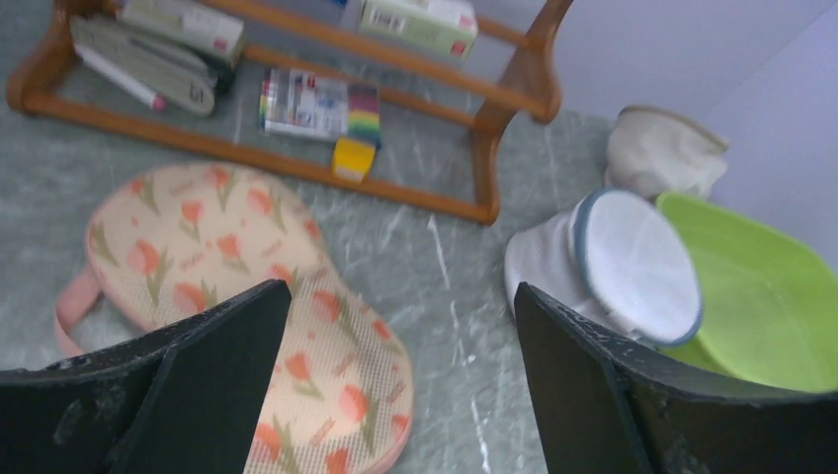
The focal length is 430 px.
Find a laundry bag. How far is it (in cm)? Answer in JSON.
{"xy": [205, 229], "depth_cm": 35.9}
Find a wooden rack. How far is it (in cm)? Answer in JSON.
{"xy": [528, 91], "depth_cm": 47.0}
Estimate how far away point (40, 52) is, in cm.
39.6
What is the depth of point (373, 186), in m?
0.480
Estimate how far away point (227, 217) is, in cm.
37.3
